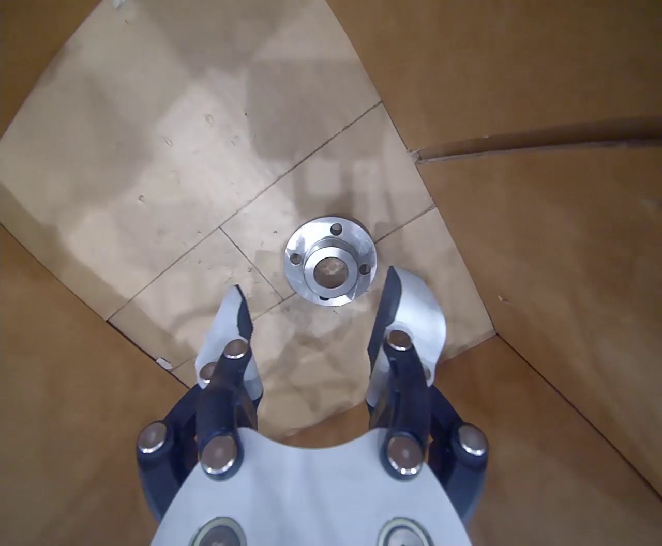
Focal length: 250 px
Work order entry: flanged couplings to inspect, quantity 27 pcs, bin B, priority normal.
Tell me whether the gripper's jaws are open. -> Yes, the jaws are open with a gap between them.
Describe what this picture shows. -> A two-fingered gripper reaches toward a round metal flange lying at the bottom of a wooden or cardboard-like bin.
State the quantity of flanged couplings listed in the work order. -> 27 pcs
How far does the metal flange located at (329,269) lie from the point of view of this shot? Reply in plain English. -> 147 millimeters or so.
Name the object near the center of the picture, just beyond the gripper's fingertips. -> It is a round silver metal flange with holes around its rim.
